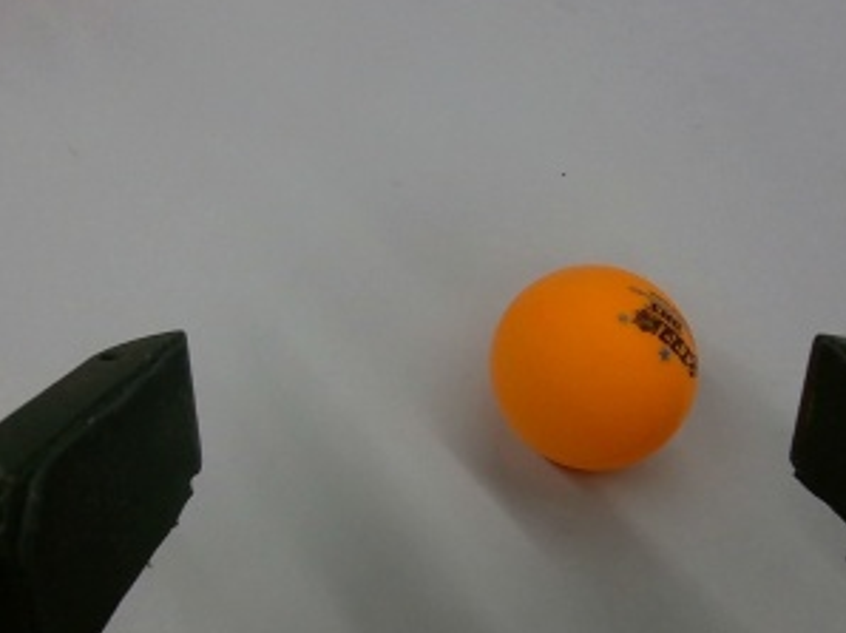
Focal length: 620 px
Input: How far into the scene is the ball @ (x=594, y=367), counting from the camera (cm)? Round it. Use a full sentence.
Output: The ball @ (x=594, y=367) is at a depth of 10 centimeters.
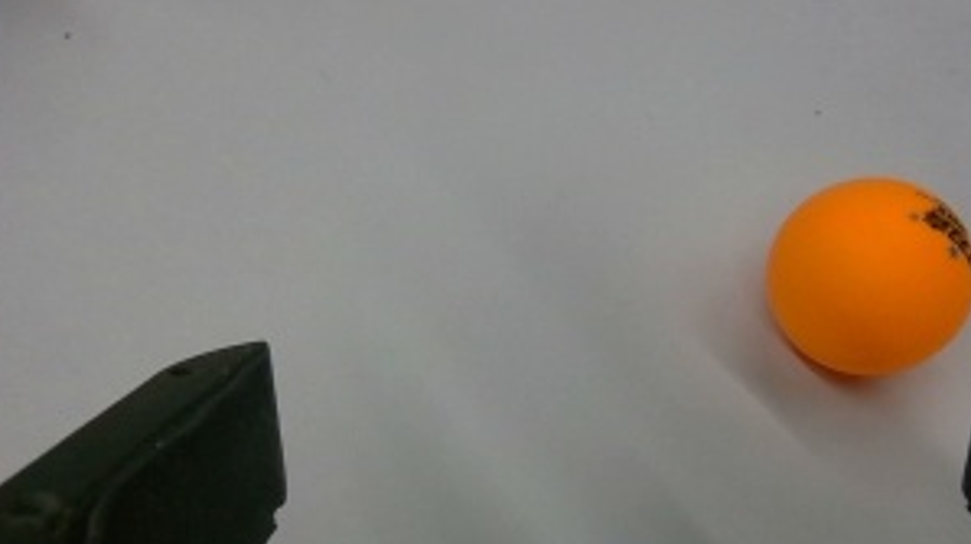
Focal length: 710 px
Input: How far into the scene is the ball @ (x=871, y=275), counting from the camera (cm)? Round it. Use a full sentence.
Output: The ball @ (x=871, y=275) is at a depth of 13 centimeters.
